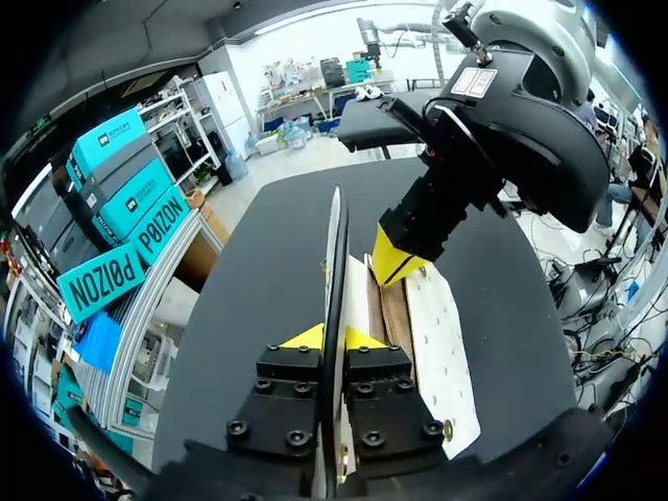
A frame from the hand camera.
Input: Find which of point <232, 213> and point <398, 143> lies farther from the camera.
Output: point <232, 213>
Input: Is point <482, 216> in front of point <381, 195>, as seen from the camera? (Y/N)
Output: Y
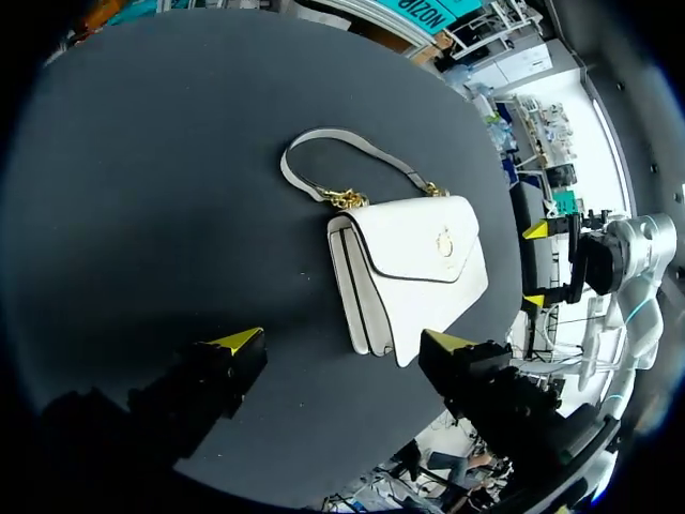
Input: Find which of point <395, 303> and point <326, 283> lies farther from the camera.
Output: point <326, 283>
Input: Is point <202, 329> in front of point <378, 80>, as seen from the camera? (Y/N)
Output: Y
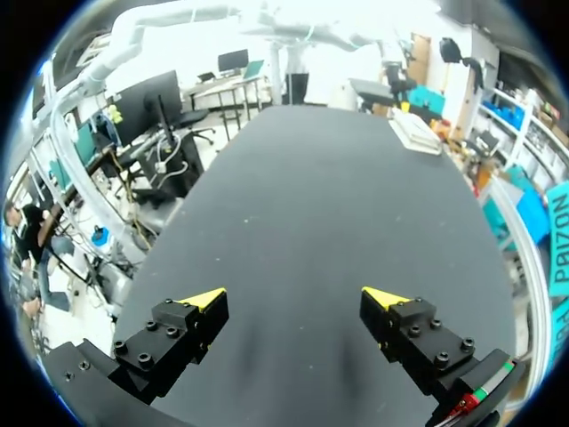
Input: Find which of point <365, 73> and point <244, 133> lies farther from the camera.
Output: point <365, 73>
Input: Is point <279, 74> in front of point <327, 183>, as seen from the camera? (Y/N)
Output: N
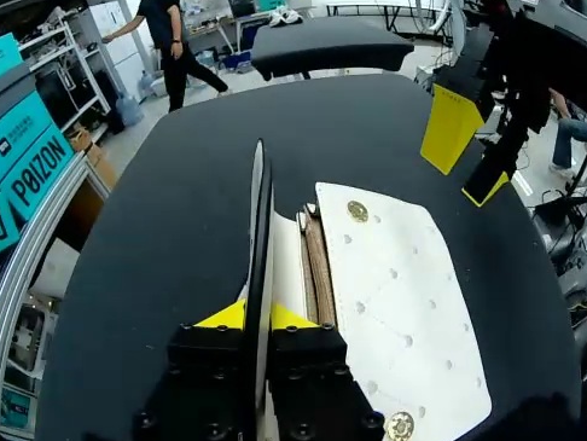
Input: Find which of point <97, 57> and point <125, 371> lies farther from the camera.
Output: point <97, 57>
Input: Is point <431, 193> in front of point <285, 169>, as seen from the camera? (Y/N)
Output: Y
